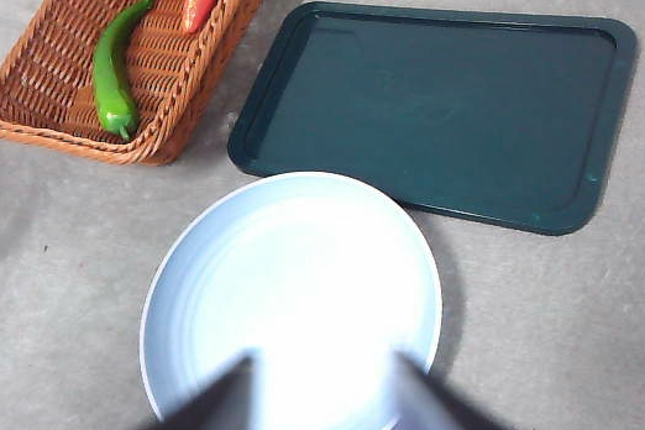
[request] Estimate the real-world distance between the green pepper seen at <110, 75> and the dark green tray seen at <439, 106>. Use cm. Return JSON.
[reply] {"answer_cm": 26.5}
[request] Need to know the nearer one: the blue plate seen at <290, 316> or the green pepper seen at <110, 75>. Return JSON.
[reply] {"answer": "blue plate"}
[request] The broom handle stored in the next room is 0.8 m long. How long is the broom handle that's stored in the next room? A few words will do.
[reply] 0.8 m long
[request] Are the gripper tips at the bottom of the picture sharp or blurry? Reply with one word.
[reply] Blurry
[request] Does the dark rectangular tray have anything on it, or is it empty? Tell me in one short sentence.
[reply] The dark tray is empty.
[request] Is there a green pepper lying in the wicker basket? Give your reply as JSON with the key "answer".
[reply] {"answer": "yes"}
